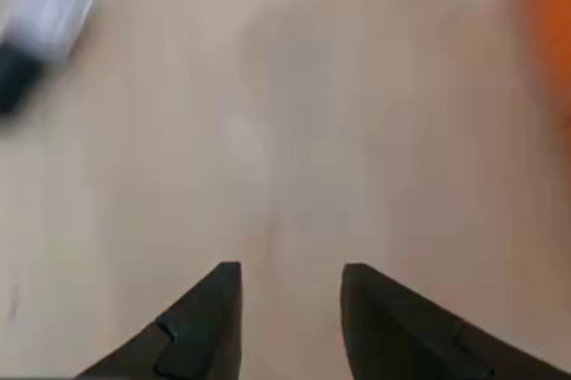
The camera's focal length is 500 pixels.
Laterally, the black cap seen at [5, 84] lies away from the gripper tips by 3.4 in left.
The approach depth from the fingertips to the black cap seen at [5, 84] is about 2.7 in.
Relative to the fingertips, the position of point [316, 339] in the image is lower.
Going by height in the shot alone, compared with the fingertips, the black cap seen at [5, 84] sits higher.
